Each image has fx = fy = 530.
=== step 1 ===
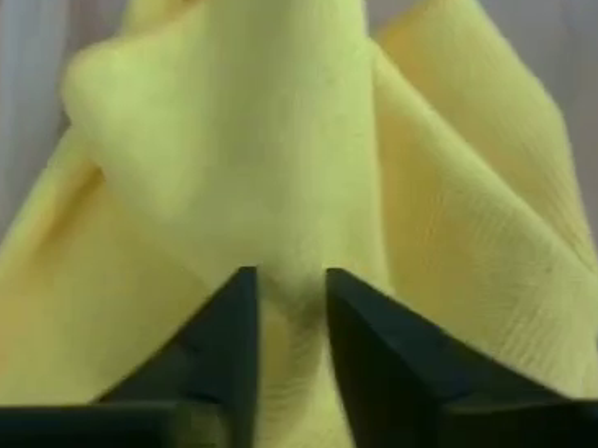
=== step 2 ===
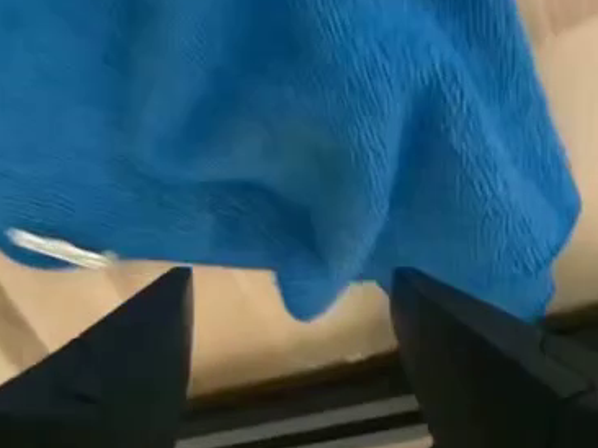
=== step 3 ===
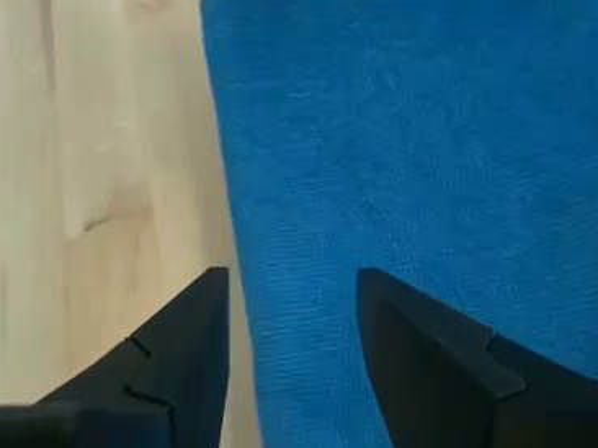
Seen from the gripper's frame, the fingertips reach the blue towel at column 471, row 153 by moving 6 centimetres right, 1 centimetre up and 6 centimetres forward.
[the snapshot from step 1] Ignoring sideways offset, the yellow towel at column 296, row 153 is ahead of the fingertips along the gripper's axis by 4 centimetres.
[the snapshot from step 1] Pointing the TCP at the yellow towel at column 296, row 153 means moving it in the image up.
